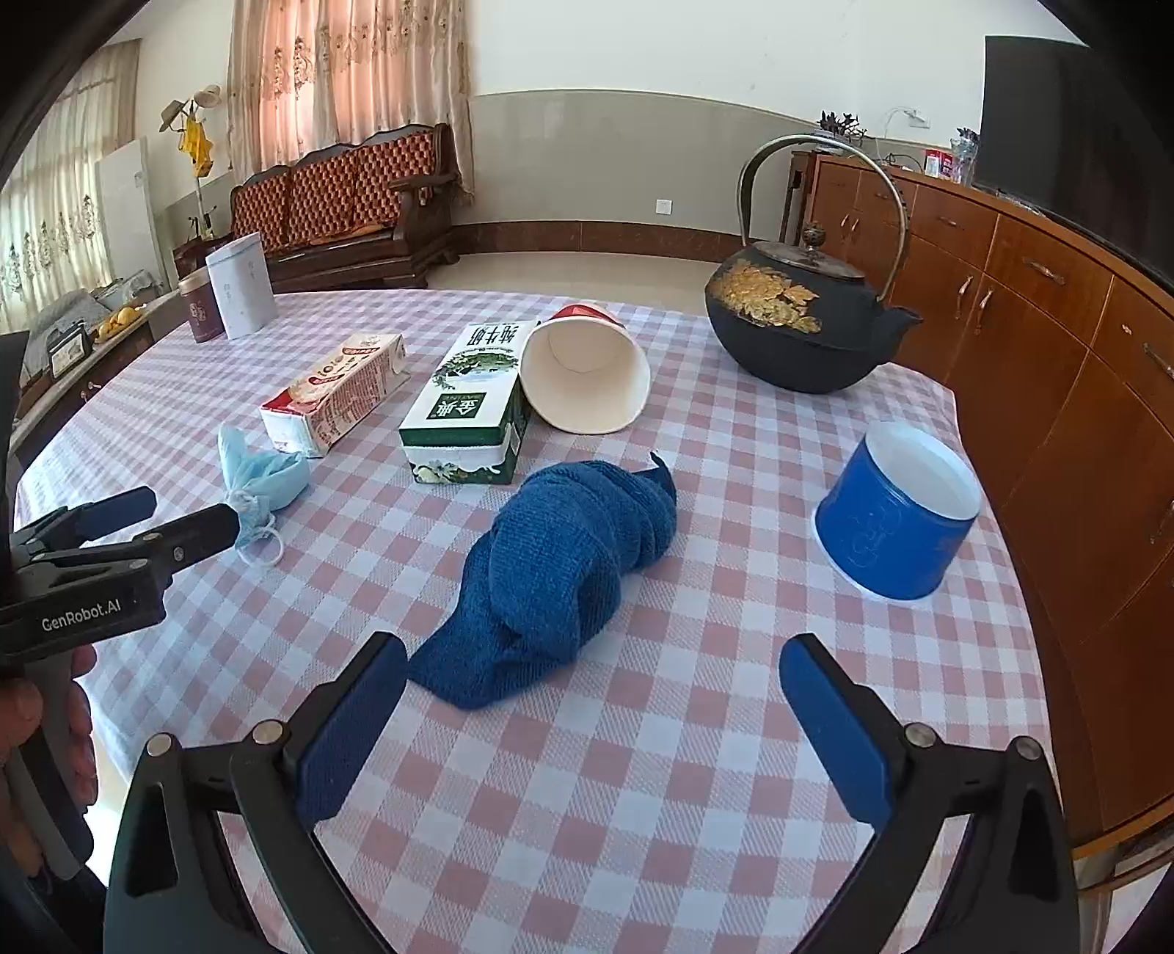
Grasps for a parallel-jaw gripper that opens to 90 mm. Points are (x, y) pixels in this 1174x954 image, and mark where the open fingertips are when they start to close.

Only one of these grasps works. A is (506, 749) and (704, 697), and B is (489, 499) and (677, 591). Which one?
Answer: B

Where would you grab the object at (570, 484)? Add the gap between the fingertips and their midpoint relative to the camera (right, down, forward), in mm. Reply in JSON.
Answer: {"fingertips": [[485, 510], [677, 605]], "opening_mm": 86, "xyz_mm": [-8, 18, 167]}

